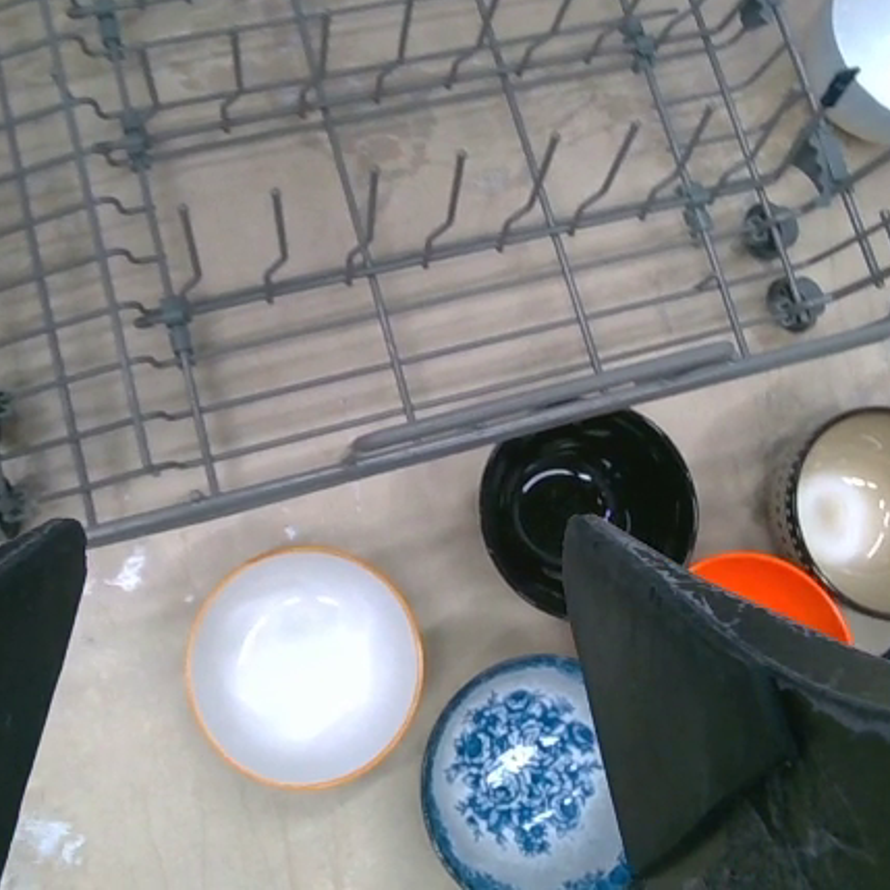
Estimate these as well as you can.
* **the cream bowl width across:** 117 mm
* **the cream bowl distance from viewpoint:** 422 mm
